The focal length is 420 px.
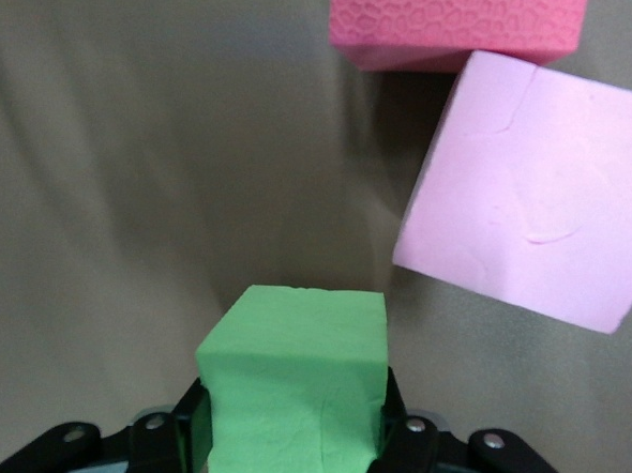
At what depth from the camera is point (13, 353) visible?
24.3 centimetres

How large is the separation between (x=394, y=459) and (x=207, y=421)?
0.069m

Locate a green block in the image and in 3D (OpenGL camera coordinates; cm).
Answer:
(295,393), at (-0.6, -4.7, -12.5)

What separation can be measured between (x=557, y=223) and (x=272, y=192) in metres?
0.115

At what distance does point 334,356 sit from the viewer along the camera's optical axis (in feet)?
0.398

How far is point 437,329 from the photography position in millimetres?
182

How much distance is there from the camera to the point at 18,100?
201 mm

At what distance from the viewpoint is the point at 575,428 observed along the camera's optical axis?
0.589 ft

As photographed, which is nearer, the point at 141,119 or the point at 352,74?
the point at 352,74

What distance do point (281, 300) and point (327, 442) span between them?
58mm

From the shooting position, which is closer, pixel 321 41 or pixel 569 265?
pixel 569 265

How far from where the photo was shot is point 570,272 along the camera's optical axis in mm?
108

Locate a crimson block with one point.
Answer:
[461, 18]

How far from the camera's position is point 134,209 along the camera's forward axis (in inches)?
7.94

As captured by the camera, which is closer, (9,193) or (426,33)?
(426,33)

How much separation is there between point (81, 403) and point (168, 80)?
19.0 cm

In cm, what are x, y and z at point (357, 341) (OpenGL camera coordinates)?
(1.3, -3.3, -13.1)

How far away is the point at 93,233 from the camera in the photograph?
210 mm

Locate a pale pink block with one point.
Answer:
[525,195]

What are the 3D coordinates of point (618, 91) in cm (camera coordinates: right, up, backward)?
(7.1, 3.4, -9.6)
